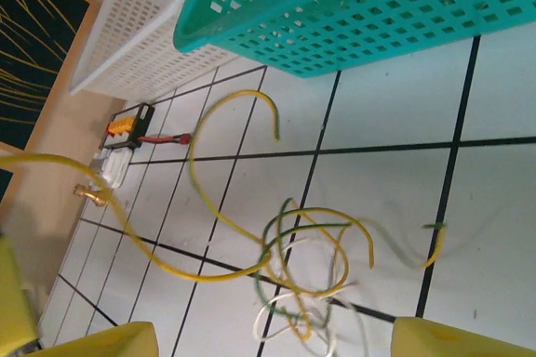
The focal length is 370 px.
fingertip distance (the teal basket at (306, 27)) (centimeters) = 18.8
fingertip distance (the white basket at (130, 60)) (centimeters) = 40.2
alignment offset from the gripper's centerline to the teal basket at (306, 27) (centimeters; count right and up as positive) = [2.3, 6.9]
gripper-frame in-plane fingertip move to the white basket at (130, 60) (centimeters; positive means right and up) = [-15.3, 3.3]
